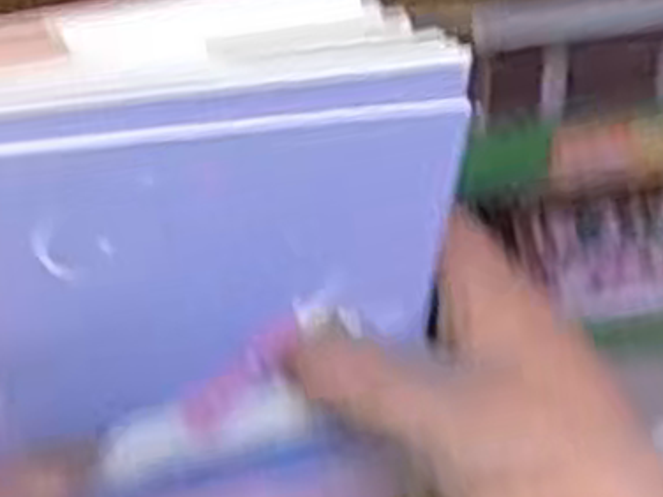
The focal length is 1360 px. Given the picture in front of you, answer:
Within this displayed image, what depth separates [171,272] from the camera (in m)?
0.37

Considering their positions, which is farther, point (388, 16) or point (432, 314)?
point (432, 314)

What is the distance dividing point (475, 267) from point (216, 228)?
0.08 m

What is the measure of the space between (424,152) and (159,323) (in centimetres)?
8.8

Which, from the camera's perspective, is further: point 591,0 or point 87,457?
point 591,0

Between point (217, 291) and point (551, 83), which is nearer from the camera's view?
point (217, 291)

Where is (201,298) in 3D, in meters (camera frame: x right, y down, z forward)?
(-0.037, 0.014, 0.385)

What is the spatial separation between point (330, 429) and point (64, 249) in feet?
0.37

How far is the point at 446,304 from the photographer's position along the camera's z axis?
0.41m

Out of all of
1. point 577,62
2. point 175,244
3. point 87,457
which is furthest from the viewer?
point 577,62

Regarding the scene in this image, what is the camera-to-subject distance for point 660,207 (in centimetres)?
85.9

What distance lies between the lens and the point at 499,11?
0.70m

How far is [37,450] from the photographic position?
0.40 m

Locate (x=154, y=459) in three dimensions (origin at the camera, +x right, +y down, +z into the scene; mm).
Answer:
(-54, 65, 416)

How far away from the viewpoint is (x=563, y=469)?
15.12 inches

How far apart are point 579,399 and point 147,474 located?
0.13 meters

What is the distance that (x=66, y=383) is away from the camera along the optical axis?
38.9 centimetres

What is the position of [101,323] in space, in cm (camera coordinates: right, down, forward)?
(-6.4, 2.1, 37.8)

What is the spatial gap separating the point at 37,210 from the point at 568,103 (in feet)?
1.27

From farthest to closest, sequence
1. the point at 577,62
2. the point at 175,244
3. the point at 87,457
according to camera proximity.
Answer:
the point at 577,62 > the point at 87,457 > the point at 175,244

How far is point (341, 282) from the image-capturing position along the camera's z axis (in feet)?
1.30

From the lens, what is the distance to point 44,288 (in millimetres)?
362

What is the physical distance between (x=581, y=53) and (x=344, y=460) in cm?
29.9
